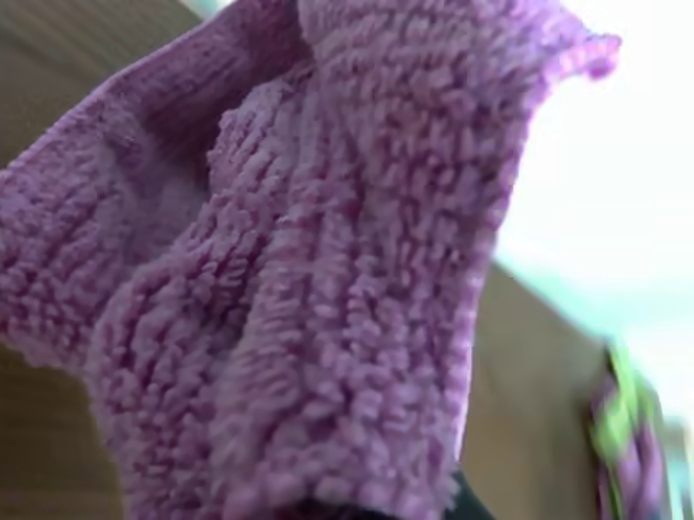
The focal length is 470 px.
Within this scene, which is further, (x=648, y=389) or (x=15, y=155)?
(x=648, y=389)

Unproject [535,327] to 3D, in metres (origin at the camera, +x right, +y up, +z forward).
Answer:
(0.207, -0.074, 0.502)

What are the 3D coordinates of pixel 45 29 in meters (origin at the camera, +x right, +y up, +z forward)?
(-0.113, 0.087, 0.183)

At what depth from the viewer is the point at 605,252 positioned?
47.2 cm

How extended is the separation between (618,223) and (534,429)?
0.22 meters

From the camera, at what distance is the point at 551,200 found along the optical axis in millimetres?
407

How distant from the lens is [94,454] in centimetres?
17.3

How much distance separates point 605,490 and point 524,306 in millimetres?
288

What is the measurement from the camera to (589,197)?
397mm

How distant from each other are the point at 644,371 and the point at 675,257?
0.44 metres

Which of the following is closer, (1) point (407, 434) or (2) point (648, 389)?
(1) point (407, 434)

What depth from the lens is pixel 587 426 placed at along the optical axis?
57.9 cm

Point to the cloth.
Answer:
(302, 275)

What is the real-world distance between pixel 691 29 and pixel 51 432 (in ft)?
1.22

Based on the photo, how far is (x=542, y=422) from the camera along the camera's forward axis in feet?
1.56

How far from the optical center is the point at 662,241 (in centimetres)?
44.3

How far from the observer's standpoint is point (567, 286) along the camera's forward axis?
551 mm

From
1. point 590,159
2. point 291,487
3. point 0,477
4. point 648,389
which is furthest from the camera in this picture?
point 648,389
